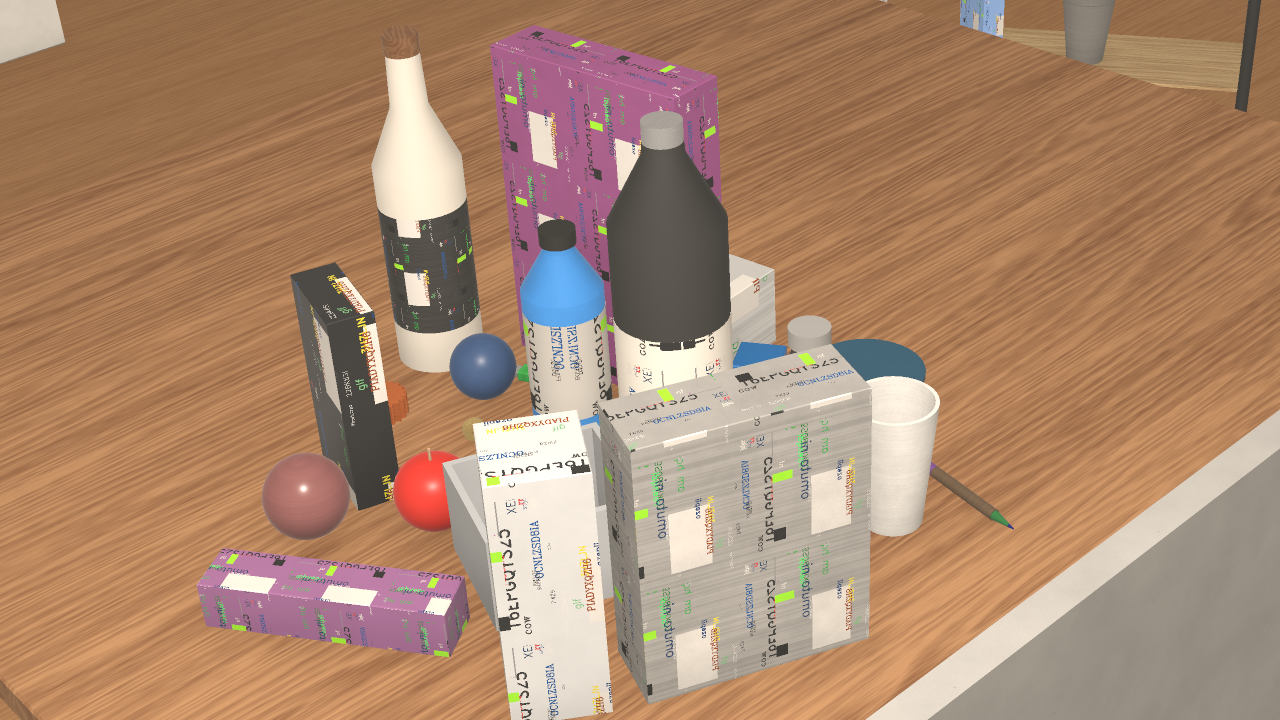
(1) the depth at the cup at pixel 901,452, in meters?
Solution: 1.31 m
(2) the depth at the surface at 771,716, in meters?
Solution: 1.21 m
(3) the depth at the surface at 630,391, in meters?
Solution: 1.36 m
(4) the depth at the ball at pixel 305,496, in meters?
Solution: 1.36 m
(5) the depth at the box at pixel 347,382, in meters?
Solution: 1.37 m
(6) the depth at the surface at 283,80, in meters?
Solution: 3.91 m
